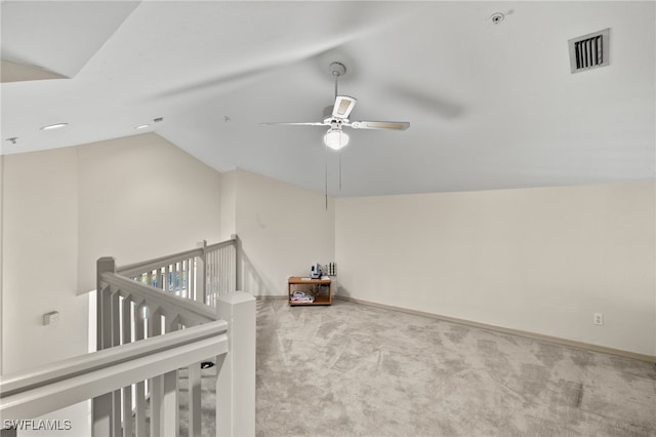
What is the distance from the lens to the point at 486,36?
187cm

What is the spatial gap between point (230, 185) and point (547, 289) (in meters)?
5.03

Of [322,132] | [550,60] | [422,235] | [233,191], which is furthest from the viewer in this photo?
[233,191]

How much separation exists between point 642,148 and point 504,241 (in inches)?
64.0

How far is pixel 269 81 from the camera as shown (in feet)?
8.89

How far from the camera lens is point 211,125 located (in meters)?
3.96

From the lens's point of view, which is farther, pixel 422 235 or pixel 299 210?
pixel 299 210

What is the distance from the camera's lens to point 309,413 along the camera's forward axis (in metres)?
2.24

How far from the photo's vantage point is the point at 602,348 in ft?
10.8

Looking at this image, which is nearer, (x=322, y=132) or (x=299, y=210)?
(x=322, y=132)

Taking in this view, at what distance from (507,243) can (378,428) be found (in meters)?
2.82

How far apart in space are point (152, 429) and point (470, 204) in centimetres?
413

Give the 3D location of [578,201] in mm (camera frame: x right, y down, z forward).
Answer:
(2772, -187, 3398)

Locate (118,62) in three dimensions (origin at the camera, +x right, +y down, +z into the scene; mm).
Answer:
(-1079, -804, 1581)

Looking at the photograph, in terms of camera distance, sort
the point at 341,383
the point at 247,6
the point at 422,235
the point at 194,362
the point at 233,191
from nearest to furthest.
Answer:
the point at 194,362, the point at 247,6, the point at 341,383, the point at 422,235, the point at 233,191

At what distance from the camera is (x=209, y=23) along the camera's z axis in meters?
1.43

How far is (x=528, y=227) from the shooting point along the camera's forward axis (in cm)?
370

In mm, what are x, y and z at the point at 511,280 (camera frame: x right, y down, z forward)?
(2286, 771, 3818)

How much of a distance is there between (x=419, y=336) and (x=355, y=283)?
1750 mm

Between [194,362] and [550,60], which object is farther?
[550,60]

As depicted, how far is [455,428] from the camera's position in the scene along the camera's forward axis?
2.10 meters

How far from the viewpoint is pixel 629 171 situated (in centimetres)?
295

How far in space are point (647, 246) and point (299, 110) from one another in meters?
3.74
